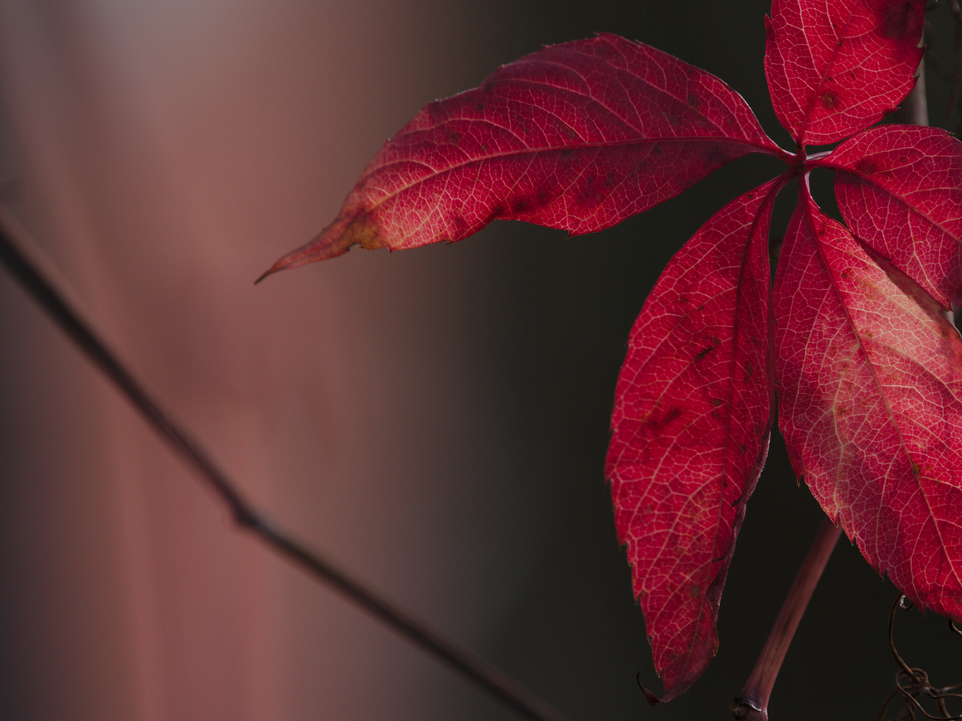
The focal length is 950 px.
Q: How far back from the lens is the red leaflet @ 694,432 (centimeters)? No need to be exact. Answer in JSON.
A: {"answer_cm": 12}
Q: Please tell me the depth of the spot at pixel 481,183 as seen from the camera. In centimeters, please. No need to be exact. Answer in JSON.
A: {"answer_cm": 12}
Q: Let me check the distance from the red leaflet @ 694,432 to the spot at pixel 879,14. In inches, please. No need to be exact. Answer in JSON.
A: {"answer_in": 2}
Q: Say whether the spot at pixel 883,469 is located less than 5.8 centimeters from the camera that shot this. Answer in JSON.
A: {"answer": false}
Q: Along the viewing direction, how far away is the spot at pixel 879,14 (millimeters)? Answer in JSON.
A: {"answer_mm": 110}
